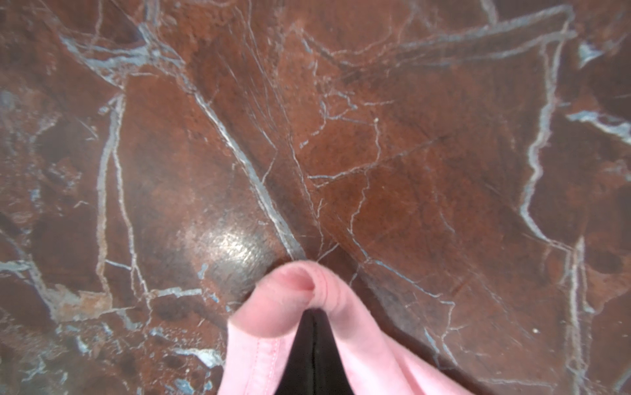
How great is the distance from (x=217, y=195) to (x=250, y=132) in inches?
1.14

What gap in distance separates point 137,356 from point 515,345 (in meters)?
0.185

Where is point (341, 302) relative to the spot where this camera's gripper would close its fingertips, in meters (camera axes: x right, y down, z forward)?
(0.013, -0.008, 0.001)

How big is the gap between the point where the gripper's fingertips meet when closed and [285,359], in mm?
28

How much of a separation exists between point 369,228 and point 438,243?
0.030 metres

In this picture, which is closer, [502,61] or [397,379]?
[502,61]

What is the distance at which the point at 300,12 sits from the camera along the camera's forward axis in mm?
81

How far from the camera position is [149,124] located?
0.301ft

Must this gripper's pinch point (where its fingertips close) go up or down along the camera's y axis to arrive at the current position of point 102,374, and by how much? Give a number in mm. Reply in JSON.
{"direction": "down", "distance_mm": 38}

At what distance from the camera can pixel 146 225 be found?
0.100m

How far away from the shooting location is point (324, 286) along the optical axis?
3.72 inches

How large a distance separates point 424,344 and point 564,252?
6.9 centimetres

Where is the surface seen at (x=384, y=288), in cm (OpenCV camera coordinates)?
(3.1, 3.8, 9.9)

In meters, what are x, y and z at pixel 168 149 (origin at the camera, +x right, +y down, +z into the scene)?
(-0.061, -0.018, 0.093)

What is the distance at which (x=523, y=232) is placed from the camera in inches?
3.59

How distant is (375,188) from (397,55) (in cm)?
4.7

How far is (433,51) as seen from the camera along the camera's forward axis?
0.264 feet

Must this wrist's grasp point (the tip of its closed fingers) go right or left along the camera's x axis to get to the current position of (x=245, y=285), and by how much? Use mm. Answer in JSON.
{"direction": "left", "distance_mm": 31}

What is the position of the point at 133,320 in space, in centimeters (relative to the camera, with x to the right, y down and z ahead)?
(-9.1, 5.8, 11.0)

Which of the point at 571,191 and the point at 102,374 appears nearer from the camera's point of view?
the point at 571,191

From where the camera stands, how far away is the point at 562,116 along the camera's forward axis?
82 mm

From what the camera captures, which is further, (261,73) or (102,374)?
(102,374)

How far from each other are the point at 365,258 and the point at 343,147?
4.6cm

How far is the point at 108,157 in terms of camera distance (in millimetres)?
95

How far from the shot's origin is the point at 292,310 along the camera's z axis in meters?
0.100
